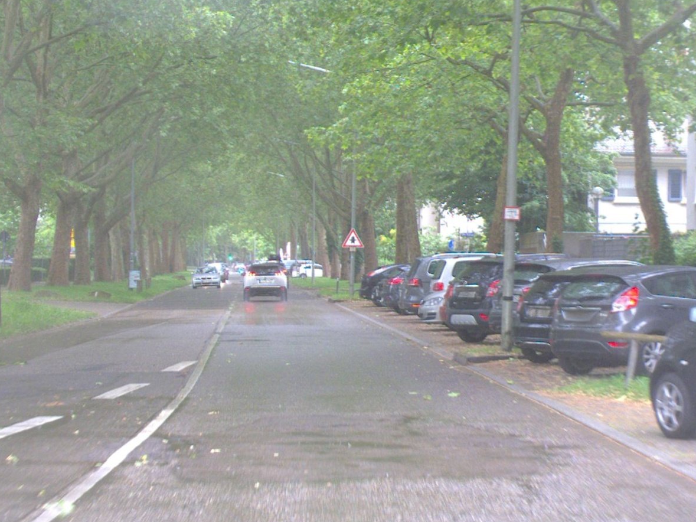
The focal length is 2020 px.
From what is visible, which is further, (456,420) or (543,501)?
(456,420)

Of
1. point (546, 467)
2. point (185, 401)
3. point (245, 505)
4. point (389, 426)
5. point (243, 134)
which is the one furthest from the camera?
point (243, 134)

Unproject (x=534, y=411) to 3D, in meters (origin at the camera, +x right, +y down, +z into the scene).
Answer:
(1.95, 1.57, 21.14)

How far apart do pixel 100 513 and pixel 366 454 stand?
419 cm

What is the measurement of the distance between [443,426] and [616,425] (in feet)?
5.47

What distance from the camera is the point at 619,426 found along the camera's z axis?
19177 mm

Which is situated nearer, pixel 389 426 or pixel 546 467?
pixel 546 467

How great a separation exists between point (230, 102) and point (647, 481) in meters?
58.0

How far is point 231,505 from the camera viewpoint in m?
13.0

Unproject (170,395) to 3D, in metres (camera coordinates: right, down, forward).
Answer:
(-2.11, 1.59, 24.16)

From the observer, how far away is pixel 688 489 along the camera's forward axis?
45.5ft

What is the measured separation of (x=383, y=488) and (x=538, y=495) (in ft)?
3.60

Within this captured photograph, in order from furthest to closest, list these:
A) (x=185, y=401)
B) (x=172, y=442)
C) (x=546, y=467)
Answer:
(x=185, y=401) > (x=172, y=442) > (x=546, y=467)

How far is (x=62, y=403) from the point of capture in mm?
23094

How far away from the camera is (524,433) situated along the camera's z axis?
18657 mm

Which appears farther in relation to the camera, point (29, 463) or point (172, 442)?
point (172, 442)

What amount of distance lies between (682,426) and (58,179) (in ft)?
202

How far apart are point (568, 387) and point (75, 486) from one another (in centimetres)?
1197

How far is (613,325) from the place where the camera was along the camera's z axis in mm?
25737

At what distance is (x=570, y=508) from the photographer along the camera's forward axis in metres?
12.9

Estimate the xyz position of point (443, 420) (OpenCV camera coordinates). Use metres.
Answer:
(0.95, 1.57, 20.12)

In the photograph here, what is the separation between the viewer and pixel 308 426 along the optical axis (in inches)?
753

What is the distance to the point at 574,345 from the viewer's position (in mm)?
26768
